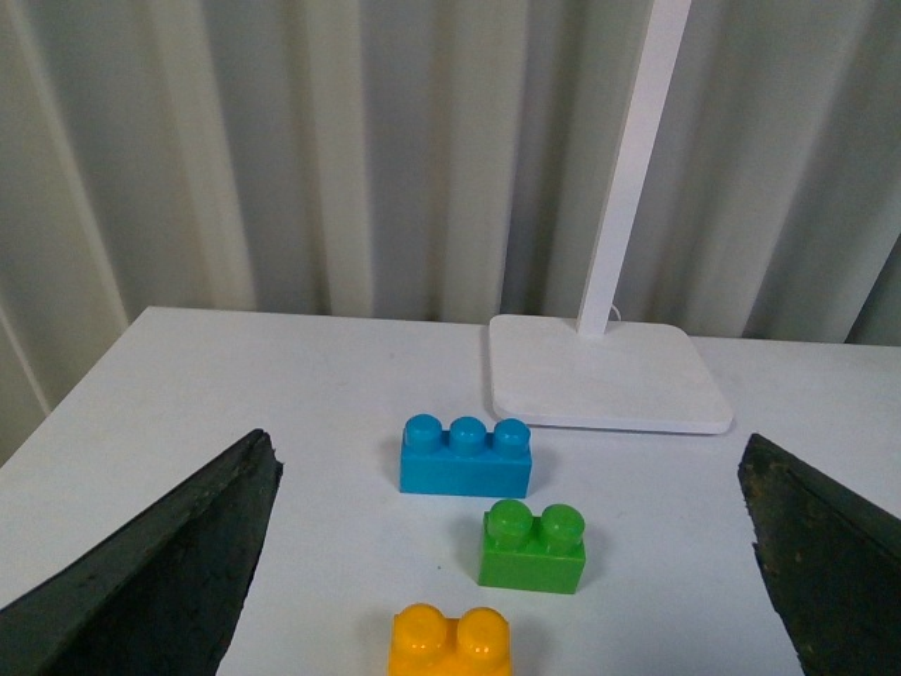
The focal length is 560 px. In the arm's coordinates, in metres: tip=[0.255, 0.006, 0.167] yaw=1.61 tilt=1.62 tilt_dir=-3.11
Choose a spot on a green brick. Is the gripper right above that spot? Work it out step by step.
Green brick: at (530, 552)
Where the gripper would land: below the picture
Gap right in the picture ~ 0.047 m
Gap up in the picture ~ 0.167 m
Picture right, in the arm's axes = (cos(yaw), sin(yaw)) = (cos(1.61), sin(1.61)) = (-0.039, 0.999)
Picture up, in the arm's axes = (-sin(yaw), cos(yaw)) = (-0.999, -0.039)
Move = gap right * picture right + gap up * picture up = 0.047 * (-0.039, 0.999) + 0.167 * (-0.999, -0.039) = (-0.169, 0.040) m
Target = tip + move = (0.255, 0.006) + (-0.169, 0.040) = (0.086, 0.046) m
Length of the move = sqrt((-0.169)**2 + 0.040**2) = 0.174 m
Lined up (within 0.02 m)? 0.174 >= 0.02, so no
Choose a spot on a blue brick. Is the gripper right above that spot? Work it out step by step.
Blue brick: at (458, 461)
Where the gripper would land: below the picture
Gap right in the picture ~ 0.003 m
Gap up in the picture ~ 0.239 m
Picture right, in the arm's axes = (cos(yaw), sin(yaw)) = (cos(1.61), sin(1.61)) = (-0.039, 0.999)
Picture up, in the arm's axes = (-sin(yaw), cos(yaw)) = (-0.999, -0.039)
Move = gap right * picture right + gap up * picture up = 0.003 * (-0.039, 0.999) + 0.239 * (-0.999, -0.039) = (-0.239, -0.006) m
Target = tip + move = (0.255, 0.006) + (-0.239, -0.006) = (0.016, 0.000) m
Length of the move = sqrt((-0.239)**2 + (-0.006)**2) = 0.239 m
Lined up (within 0.02 m)? 0.239 >= 0.02, so no
